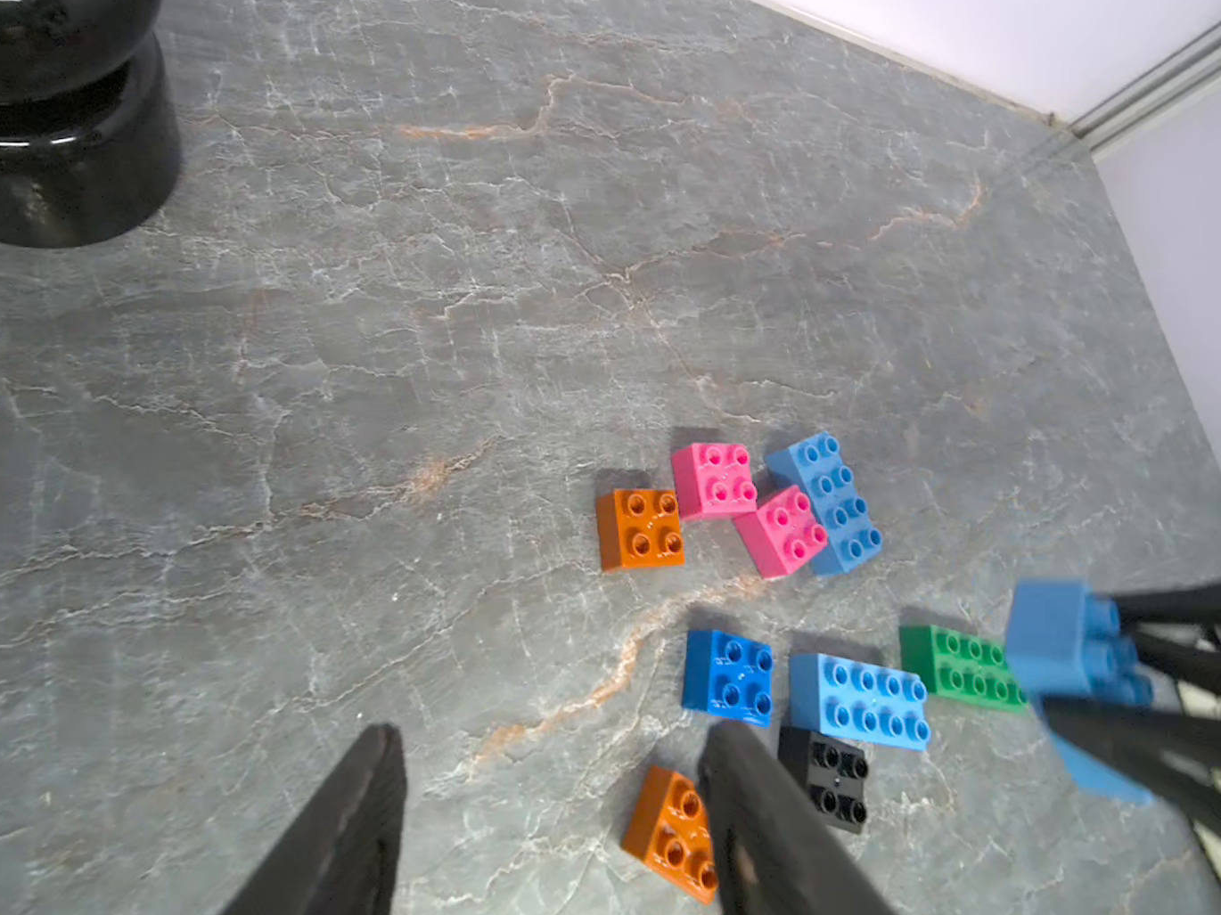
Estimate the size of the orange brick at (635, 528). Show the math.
True size ≈ 3.7 cm
Opposite edges: (599, 531), (680, 525)
Size in the image = √((680 - 599)² + (531 - 525)²) = 81 px
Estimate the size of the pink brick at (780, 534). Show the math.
True size ≈ 3.6 cm
Opposite edges: (750, 551), (813, 517)
Size in the image = √((813 - 750)² + (551 - 517)²) = 72 px
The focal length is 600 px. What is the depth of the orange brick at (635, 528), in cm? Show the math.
Depth = focal length · true size / size in the image = 600 · 3.7 / 81 = 27.4 cm
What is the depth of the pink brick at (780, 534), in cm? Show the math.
Depth = focal length · true size / size in the image = 600 · 3.6 / 72 = 30.0 cm
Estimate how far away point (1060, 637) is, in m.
0.181
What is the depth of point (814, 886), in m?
0.062
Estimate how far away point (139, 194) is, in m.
0.231
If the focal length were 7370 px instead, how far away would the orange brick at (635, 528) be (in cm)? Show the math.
Depth = focal length · true size / size in the image = 7370 · 3.7 / 81 = 336.7 cm
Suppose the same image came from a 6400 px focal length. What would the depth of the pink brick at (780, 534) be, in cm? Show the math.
Depth = focal length · true size / size in the image = 6400 · 3.6 / 72 = 320.0 cm
